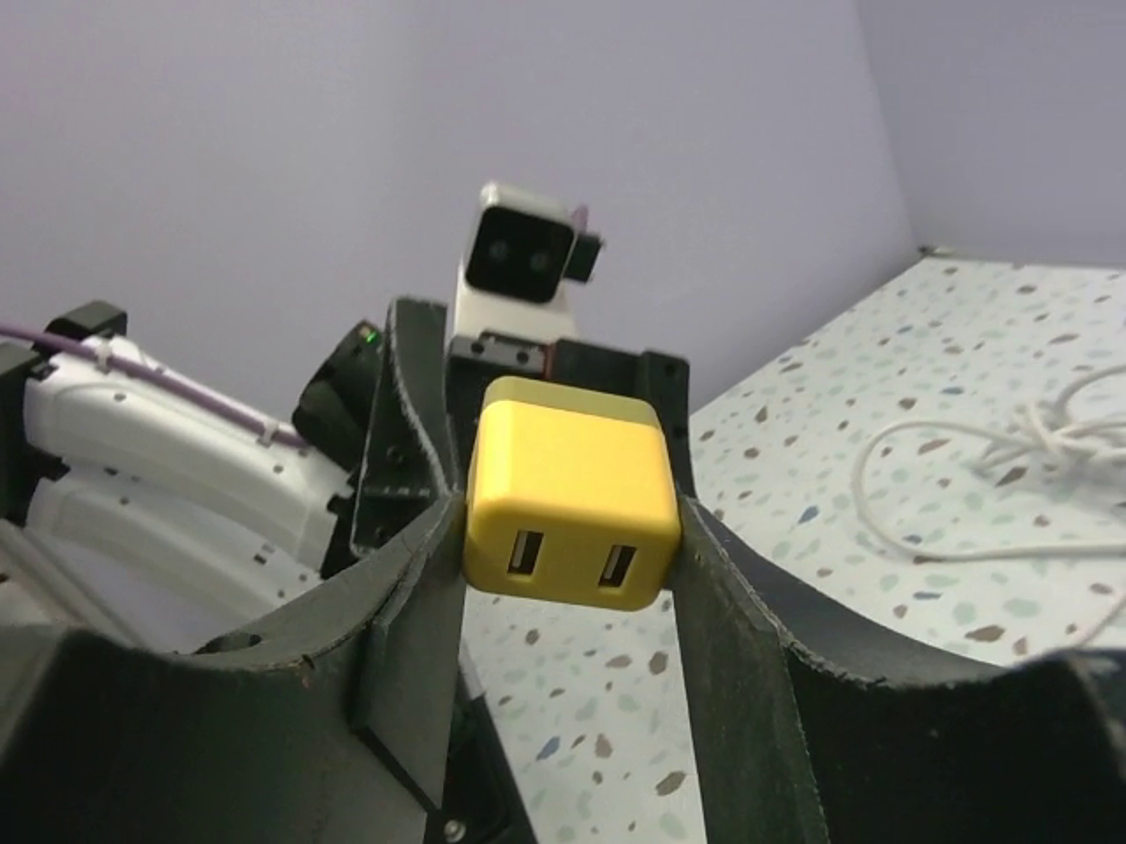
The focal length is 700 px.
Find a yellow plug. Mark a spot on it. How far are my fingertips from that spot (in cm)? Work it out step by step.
Where the fingertips would meet: at (570, 516), depth ≈ 14.9 cm
Yellow plug: at (572, 493), depth ≈ 13.1 cm
Forward = object depth - fingertip depth = 13.1 - 14.9 = -1.8 cm
Right of the fingertips ≈ 0.1 cm
Down from the fingertips ≈ -0.7 cm
Distance = sqrt(forward^2 + right^2 + down^2) = sqrt((-1.8)^2 + 0.1^2 + (-0.7)^2) = 1.9 cm
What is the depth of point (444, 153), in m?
0.68
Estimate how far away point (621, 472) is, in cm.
13.8
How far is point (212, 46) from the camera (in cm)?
58.1
